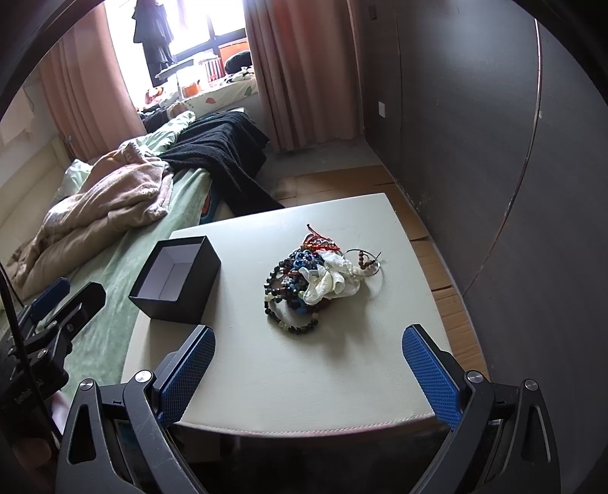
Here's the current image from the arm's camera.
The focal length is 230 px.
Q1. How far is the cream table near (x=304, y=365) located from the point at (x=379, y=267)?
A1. 15.4 centimetres

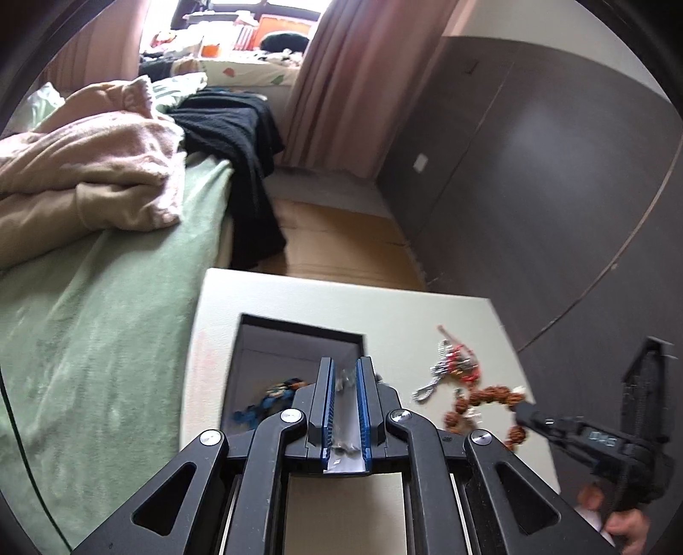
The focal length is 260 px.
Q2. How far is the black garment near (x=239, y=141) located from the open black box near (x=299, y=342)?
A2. 53.9 centimetres

